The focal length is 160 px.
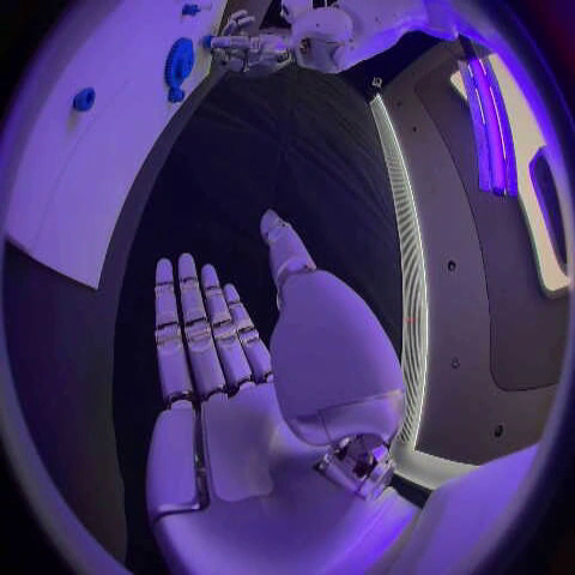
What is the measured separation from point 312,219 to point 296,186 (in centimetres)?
16.1

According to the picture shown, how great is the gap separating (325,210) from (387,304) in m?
0.659

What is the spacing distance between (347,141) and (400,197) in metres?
0.661

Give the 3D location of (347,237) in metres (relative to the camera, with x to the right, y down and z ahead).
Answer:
(0.375, -0.225, 0.870)

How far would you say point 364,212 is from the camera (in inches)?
38.96

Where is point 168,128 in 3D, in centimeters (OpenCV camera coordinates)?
(-19.7, -21.8, 18.6)

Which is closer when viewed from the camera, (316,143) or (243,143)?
(243,143)

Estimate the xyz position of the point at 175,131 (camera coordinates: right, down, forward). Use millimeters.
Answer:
(-206, -240, 215)

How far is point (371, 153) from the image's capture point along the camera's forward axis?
1.247 metres

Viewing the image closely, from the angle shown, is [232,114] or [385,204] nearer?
[232,114]

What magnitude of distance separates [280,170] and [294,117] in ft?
1.473

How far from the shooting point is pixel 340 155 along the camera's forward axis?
98.9 centimetres

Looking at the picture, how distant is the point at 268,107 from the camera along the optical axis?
2.512 ft

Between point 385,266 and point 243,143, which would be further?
point 385,266

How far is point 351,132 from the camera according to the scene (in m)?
1.153

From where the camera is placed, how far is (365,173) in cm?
110.4

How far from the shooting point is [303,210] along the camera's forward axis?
756 millimetres

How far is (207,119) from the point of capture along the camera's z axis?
58.3cm

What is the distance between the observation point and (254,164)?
0.668 metres

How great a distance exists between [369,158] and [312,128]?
26.60 inches

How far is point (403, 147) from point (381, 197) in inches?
34.90
